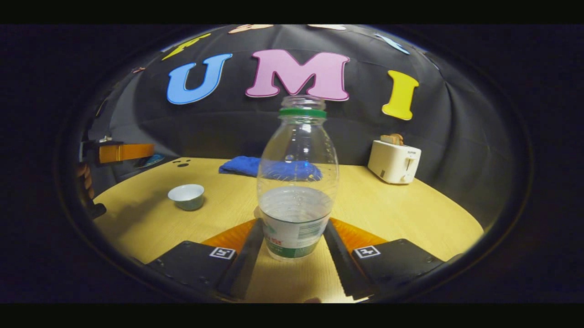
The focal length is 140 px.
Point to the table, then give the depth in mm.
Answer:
(388,213), 253 mm

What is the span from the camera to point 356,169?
1.813ft

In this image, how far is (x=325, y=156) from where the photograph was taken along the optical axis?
94mm

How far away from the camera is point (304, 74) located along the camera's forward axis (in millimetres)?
370

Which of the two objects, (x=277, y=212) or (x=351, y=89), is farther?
(x=351, y=89)

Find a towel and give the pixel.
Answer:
(255, 166)

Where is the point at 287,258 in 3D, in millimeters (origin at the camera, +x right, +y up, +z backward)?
(-5, -105, -125)

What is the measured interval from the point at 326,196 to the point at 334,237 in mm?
43

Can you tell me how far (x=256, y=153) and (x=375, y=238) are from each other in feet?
1.945

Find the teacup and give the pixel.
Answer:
(185, 196)

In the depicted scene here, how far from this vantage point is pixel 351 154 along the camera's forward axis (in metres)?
0.598

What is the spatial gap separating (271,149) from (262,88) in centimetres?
48.2

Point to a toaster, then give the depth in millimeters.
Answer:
(393, 160), 395 millimeters

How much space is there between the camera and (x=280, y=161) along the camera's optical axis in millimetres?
91

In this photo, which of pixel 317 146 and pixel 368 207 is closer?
pixel 317 146

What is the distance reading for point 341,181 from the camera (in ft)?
1.365

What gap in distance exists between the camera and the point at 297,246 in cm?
11.3

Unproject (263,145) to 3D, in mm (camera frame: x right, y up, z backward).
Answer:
(-125, 144, -579)

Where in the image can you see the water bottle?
[296,182]

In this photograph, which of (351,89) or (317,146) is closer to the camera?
(317,146)

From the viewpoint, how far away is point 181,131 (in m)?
0.447

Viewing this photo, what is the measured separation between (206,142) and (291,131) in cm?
63.9
